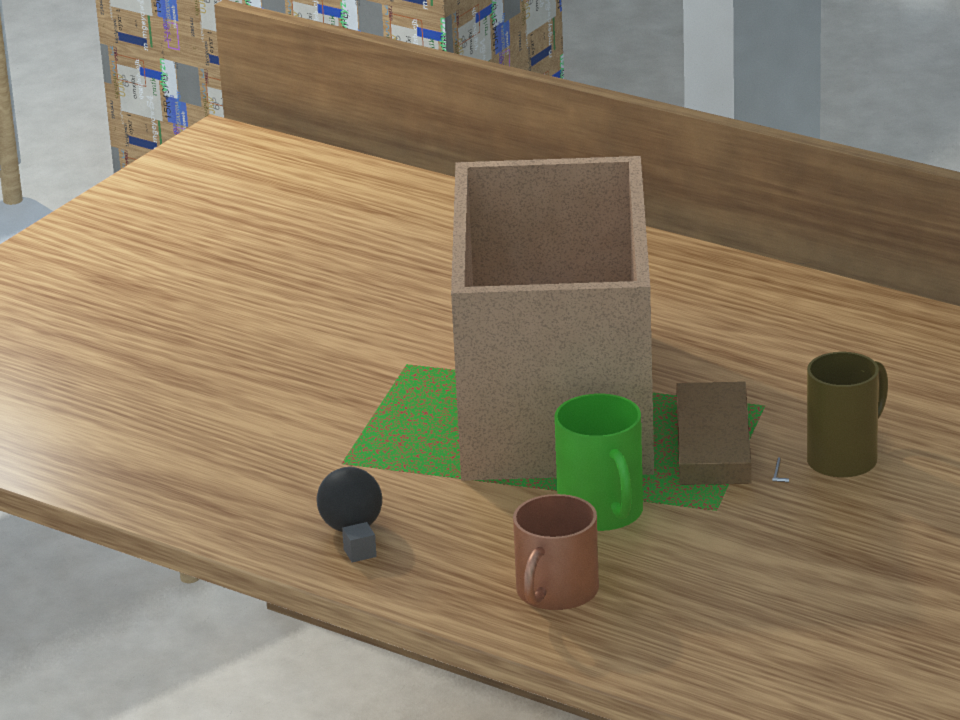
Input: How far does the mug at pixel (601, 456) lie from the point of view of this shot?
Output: Approximately 3.40m.
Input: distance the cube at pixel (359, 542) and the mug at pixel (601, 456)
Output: The distance is about 0.26m.
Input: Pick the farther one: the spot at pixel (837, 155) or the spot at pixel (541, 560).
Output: The spot at pixel (837, 155) is farther.
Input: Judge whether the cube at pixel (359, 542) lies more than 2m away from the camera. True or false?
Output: true
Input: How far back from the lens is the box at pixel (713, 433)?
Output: Somewhere near 3.55m.
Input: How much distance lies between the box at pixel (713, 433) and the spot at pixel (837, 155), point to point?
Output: They're about 0.48m apart.
